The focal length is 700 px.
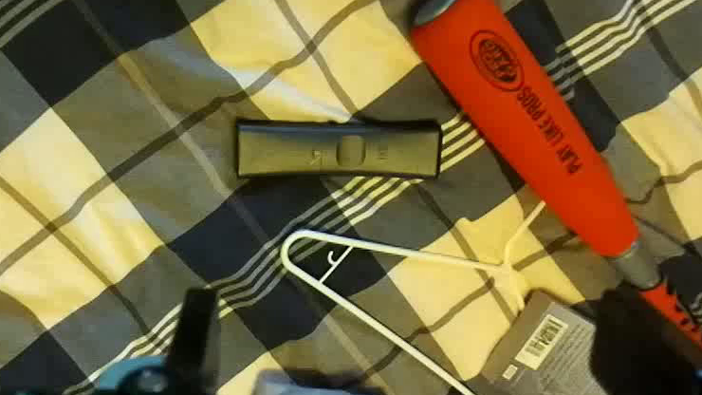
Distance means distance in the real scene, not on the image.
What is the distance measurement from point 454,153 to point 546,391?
10.93 inches

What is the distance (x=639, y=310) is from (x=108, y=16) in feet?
1.736

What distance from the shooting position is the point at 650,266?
0.731 metres

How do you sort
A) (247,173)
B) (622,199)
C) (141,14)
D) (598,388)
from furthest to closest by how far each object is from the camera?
(598,388) > (622,199) > (247,173) > (141,14)

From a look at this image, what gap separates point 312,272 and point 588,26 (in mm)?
341

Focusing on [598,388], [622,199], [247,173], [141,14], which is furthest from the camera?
[598,388]

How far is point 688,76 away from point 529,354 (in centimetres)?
30.8

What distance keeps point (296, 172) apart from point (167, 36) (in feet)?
0.539

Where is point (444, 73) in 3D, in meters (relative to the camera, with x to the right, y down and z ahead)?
(0.081, -0.109, 0.638)

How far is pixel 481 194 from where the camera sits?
2.288 feet

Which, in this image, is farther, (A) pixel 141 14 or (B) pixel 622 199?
(B) pixel 622 199

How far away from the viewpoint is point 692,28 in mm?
704

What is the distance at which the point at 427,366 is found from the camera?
731mm

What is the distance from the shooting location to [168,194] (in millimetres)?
625

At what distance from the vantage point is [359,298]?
0.696m

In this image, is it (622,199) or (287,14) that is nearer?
(287,14)

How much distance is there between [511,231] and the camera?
715 mm

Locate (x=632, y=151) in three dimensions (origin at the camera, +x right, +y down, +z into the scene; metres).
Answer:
(0.271, -0.043, 0.718)

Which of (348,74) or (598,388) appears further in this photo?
(598,388)

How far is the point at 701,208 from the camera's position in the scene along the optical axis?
753 mm

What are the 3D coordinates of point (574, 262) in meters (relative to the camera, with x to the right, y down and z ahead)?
(0.225, 0.068, 0.738)

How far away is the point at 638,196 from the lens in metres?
0.731

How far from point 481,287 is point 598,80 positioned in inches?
8.89
